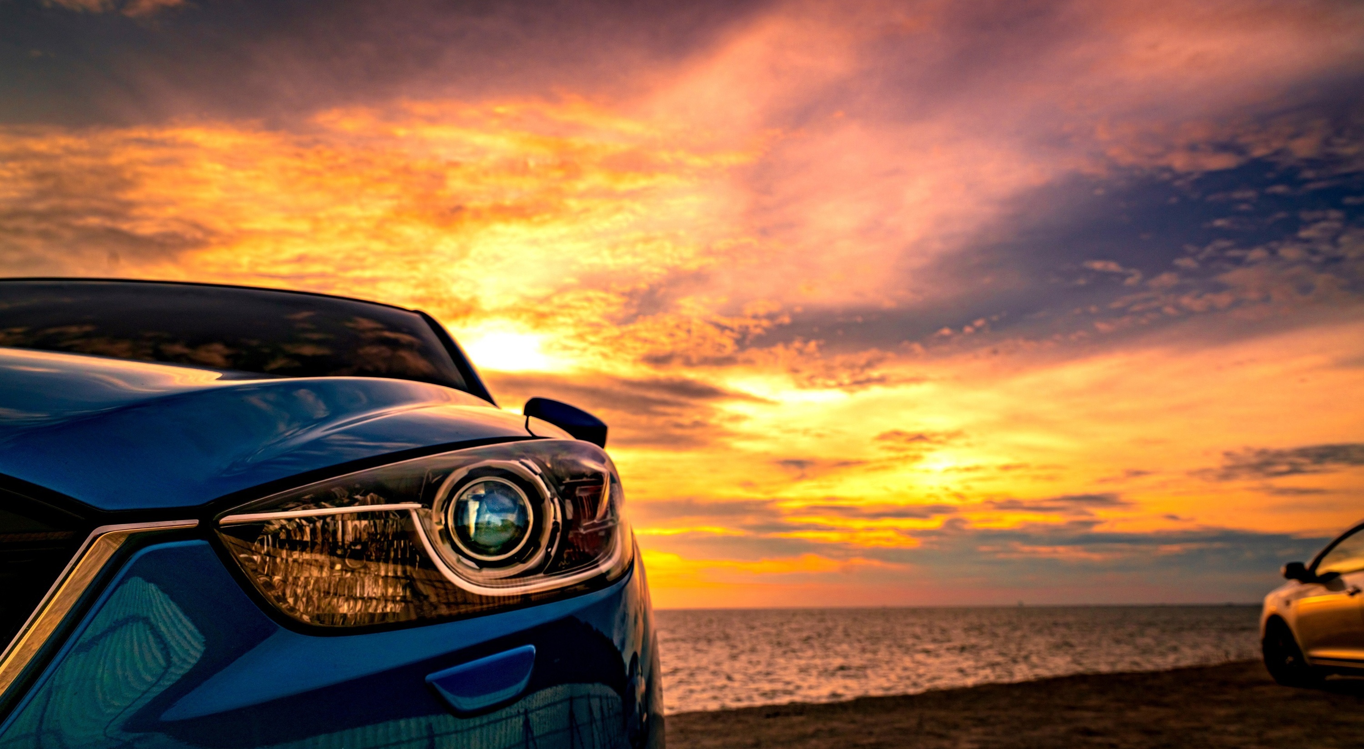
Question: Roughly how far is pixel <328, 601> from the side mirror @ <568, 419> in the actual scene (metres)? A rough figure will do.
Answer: About 1.00 metres, straight-line.

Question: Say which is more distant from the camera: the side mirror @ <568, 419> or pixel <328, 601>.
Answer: The side mirror @ <568, 419>, it's more distant.

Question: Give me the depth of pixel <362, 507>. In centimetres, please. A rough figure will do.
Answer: Pixel <362, 507> sits about 164 centimetres away.

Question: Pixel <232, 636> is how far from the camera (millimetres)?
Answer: 1471 millimetres.

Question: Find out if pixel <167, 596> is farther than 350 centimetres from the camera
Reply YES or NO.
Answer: NO.

